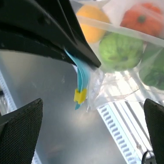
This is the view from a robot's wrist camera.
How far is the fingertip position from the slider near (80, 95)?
28 millimeters
